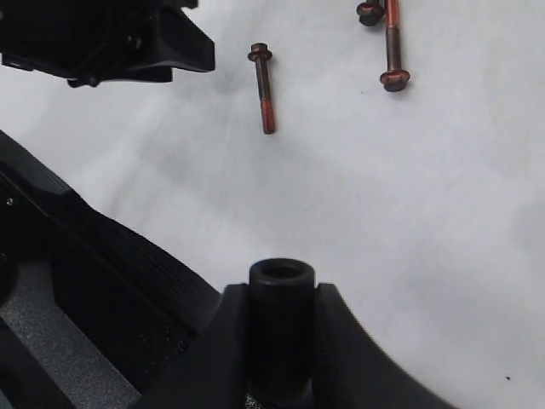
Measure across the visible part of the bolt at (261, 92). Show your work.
Real size ≈ 6.1 cm
Edges: (259, 43), (263, 130)
Size in the image = √((263 - 259)² + (130 - 43)²) = 87 px
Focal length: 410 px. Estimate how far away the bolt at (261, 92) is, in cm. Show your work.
Distance from the camera = focal length · real size / size in the image = 410 · 6.1 / 87 = 28.7 cm
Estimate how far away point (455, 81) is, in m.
0.26
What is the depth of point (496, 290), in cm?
23.9
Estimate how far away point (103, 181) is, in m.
0.36
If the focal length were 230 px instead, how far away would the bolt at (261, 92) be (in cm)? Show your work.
Distance from the camera = focal length · real size / size in the image = 230 · 6.1 / 87 = 16.1 cm
